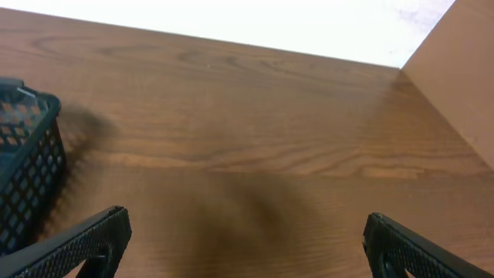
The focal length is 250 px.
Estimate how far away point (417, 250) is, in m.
0.067
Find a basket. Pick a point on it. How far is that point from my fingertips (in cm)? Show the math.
Where the fingertips would meet: at (244, 230), depth: about 9.5 cm
Basket: at (33, 161), depth: about 21.3 cm
Ahead = object depth - fingertip depth = 21.3 - 9.5 = 11.8 cm
Right of the fingertips: about -18.1 cm
Down from the fingertips: about -1.5 cm
Straight-line distance = sqrt(ahead^2 + right^2 + down^2) = sqrt(11.8^2 + (-18.1)^2 + (-1.5)^2) = 21.7 cm
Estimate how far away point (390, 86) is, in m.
0.580
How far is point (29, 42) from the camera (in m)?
0.417
